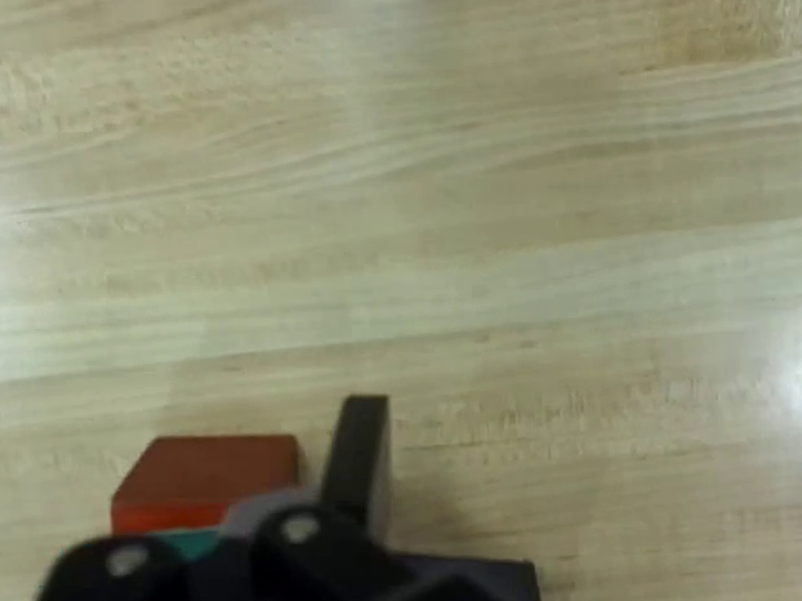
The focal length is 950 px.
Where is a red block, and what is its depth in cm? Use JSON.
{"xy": [197, 473], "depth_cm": 30.2}
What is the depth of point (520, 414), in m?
0.332
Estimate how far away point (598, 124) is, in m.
0.304
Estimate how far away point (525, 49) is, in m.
0.296
